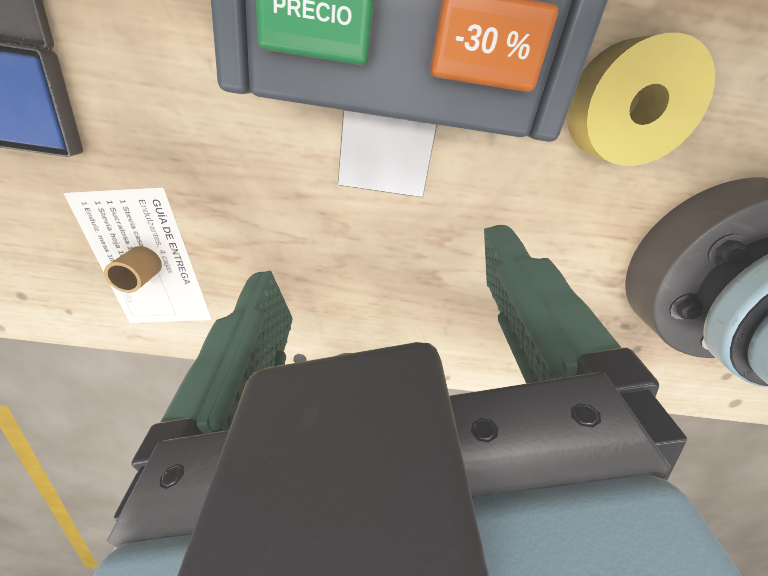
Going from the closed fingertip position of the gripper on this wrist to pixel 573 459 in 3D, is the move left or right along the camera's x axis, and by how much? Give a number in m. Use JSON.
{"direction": "right", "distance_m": 0.032}

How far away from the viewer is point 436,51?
15.5cm

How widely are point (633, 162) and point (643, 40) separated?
7.6 centimetres

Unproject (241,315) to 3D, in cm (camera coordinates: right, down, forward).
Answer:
(-5.1, 1.0, 12.9)

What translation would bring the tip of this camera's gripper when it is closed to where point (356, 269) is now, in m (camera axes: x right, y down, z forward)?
(-0.025, -0.013, 0.191)

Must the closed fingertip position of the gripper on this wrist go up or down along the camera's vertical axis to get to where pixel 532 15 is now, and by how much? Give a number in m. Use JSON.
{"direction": "up", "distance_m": 0.106}

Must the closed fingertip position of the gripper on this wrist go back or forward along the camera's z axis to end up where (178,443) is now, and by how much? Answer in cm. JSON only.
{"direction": "back", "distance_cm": 8.2}

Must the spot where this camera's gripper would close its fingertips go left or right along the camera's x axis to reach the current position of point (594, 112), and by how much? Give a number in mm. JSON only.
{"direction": "right", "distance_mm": 145}

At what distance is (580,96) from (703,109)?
79 mm

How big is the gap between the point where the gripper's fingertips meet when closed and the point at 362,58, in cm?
9.5

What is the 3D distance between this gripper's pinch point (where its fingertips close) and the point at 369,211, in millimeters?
173

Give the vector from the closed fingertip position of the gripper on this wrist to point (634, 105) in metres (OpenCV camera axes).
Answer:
(0.191, -0.133, 0.115)

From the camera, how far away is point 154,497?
0.07 metres

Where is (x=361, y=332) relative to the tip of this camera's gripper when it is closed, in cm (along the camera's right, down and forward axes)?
(-2.3, 5.3, 23.0)

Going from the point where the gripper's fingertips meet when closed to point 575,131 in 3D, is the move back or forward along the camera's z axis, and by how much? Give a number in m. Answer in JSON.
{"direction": "forward", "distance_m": 0.113}

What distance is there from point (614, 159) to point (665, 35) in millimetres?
74

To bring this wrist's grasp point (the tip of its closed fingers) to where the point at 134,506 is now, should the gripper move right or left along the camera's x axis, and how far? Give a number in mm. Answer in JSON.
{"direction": "left", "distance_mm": 45}

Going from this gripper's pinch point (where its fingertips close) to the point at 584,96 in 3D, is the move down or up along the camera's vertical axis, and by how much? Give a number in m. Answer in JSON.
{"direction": "up", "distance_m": 0.128}

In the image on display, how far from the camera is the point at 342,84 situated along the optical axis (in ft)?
0.56

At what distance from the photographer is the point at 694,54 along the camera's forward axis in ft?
0.75
